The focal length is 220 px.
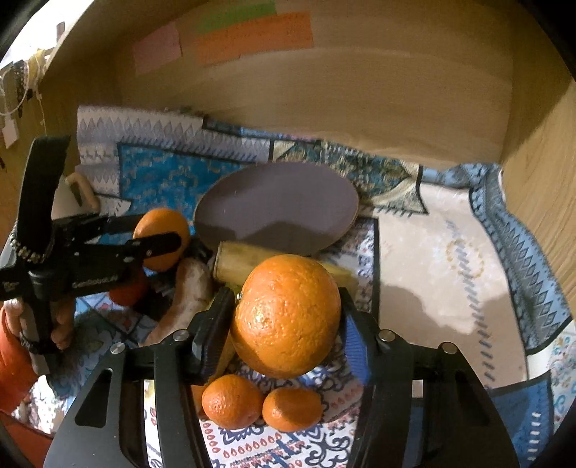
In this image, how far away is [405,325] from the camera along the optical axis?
148mm

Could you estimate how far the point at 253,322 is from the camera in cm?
8.4

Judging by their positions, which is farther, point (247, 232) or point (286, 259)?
point (247, 232)

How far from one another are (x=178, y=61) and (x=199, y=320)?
0.446 meters

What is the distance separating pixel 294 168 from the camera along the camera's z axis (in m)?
0.320

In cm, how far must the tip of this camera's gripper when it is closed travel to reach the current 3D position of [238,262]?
4.6

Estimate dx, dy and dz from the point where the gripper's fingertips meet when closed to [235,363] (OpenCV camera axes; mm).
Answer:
(-35, 55, 12)

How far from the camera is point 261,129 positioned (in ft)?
1.140

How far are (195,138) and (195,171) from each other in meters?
0.054

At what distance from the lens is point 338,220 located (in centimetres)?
23.0

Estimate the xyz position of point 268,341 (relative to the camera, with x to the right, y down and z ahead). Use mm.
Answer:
(-5, 40, 79)

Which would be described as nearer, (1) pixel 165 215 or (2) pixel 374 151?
(1) pixel 165 215

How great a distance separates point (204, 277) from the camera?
0.180 m

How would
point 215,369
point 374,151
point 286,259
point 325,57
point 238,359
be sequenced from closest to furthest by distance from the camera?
1. point 215,369
2. point 286,259
3. point 238,359
4. point 325,57
5. point 374,151

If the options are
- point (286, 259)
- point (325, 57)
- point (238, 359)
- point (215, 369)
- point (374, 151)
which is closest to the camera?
point (215, 369)

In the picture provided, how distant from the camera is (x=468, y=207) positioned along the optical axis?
0.820ft

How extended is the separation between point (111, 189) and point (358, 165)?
1.441ft

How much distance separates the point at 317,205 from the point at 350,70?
20.5 cm

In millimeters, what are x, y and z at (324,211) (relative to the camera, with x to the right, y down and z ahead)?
(50, -32, 255)

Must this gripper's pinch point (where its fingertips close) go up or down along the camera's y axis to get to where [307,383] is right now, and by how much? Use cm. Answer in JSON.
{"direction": "down", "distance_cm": 6.1}

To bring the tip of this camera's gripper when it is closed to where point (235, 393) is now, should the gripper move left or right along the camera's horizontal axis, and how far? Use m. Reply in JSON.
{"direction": "left", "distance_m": 0.027}

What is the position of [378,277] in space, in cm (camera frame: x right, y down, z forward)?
(8.8, 3.5, 18.8)

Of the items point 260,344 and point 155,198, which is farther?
point 155,198

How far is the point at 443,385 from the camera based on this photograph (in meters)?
0.045

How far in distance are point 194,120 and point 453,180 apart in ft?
1.320

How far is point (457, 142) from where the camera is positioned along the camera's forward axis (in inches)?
9.35

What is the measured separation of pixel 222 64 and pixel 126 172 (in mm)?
250
